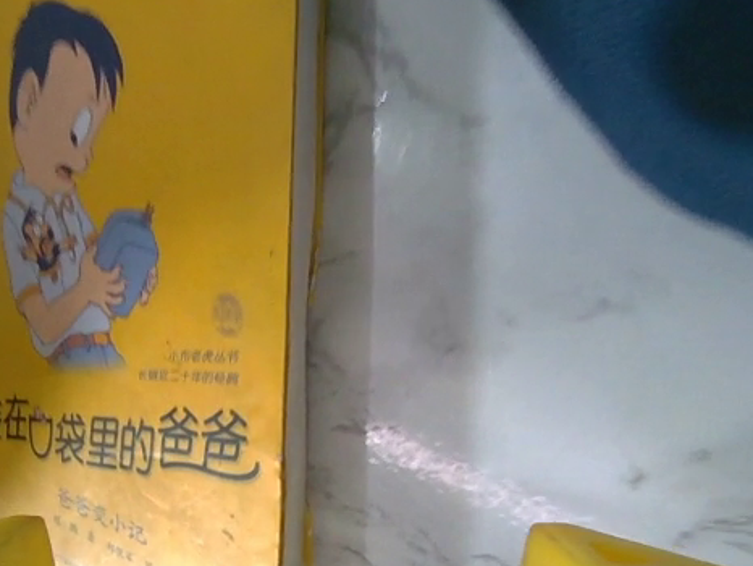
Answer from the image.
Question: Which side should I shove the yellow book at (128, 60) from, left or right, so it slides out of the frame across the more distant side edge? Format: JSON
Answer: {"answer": "left"}

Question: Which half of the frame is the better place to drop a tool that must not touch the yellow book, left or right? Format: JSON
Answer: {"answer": "right"}

